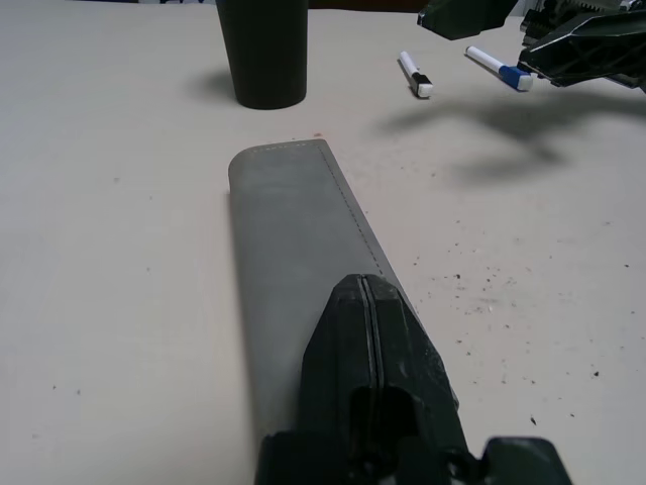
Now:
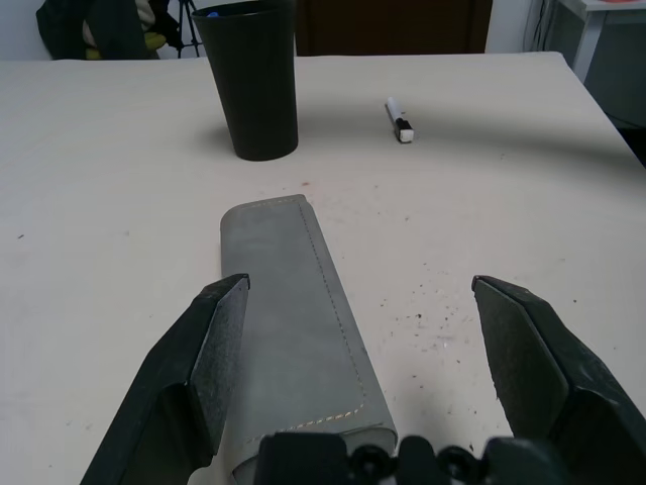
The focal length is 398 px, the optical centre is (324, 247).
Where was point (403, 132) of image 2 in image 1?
[421, 87]
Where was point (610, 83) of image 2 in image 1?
hidden
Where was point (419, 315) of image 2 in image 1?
[458, 276]
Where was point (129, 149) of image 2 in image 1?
[116, 91]
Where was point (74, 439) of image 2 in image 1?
[62, 404]
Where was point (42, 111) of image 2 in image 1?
[12, 47]
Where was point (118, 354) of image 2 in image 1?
[112, 309]
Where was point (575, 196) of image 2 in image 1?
[612, 159]
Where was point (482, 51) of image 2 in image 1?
hidden
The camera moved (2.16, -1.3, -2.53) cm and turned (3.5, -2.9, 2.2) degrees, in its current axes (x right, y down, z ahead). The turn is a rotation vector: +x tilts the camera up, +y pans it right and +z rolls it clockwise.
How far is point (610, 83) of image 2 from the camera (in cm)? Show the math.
Match in image 1: hidden, so can't triangulate
Depth ≈ 163.6 cm
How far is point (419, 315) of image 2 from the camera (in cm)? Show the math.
Match in image 1: (458, 276)
Lens distortion: small
With the camera's turn undone = (458, 276) rotated by (-3.5, 2.9, -2.2) degrees = (483, 296)
Shift in x = 483 - 419 = 64 px
Pixels from centre = 483 - 324 = 159 px
Depth = (focal length × move right - pixels from centre × move ahead) / shift = (398 × 2.16 - 159 × (-2.53)) / 64 = (859.68 - (-402.27)) / 64 = 1261.95 / 64 = 19.7 cm
